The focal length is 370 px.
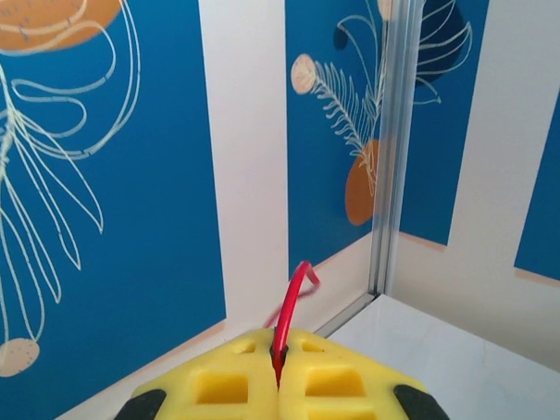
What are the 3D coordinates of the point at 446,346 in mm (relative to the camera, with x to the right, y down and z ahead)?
(281, 230, 612)

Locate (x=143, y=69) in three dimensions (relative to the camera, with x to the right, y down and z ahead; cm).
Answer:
(-12.6, -13.0, 33.5)

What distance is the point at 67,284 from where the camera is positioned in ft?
1.082

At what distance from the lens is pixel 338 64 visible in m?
0.535

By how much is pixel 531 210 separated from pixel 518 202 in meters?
0.021

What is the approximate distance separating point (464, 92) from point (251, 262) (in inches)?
17.14

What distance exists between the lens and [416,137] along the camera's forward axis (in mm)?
664

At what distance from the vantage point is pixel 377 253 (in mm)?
762

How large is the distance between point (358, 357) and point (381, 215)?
2.244 ft

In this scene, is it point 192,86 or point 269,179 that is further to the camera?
point 269,179

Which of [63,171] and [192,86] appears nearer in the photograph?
[63,171]

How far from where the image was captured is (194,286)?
0.440 m

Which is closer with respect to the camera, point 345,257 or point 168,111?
point 168,111

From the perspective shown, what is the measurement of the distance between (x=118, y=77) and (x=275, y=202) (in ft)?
0.842

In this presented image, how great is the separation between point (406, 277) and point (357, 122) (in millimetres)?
349

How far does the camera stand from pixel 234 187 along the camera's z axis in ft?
1.469

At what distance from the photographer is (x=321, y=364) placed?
0.072 meters

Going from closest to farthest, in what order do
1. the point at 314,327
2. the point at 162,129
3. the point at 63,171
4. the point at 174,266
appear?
1. the point at 63,171
2. the point at 162,129
3. the point at 174,266
4. the point at 314,327

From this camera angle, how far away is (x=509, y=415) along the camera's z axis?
48.9 centimetres

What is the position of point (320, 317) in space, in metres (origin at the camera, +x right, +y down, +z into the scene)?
(0.076, 0.201, 0.677)

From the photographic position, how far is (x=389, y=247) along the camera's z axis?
2.466ft

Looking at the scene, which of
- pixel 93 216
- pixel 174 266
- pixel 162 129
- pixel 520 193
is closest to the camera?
pixel 93 216

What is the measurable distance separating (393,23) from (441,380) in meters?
0.575
